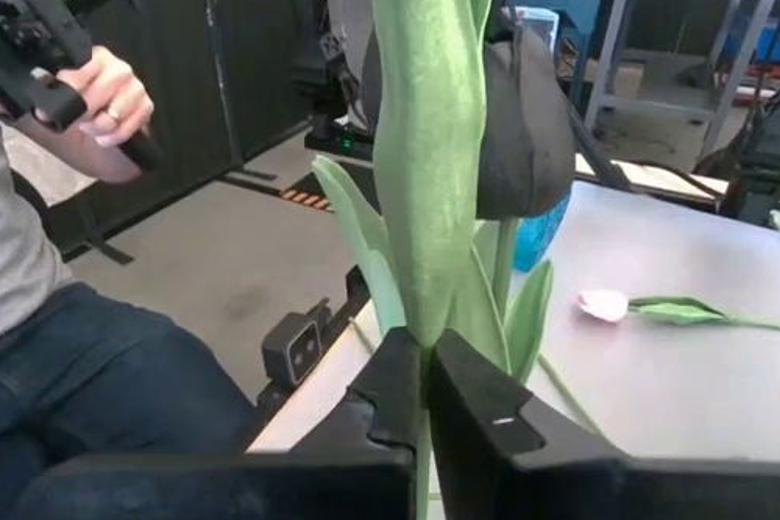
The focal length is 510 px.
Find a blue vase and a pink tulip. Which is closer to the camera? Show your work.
Blue vase: pixel (526, 255), depth: about 54.7 cm
Pink tulip: pixel (602, 303), depth: about 48.5 cm
Compare the depths: 48.5 < 54.7
Answer: pink tulip
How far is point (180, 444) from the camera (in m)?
0.62
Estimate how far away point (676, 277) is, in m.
0.55
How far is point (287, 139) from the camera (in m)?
2.96
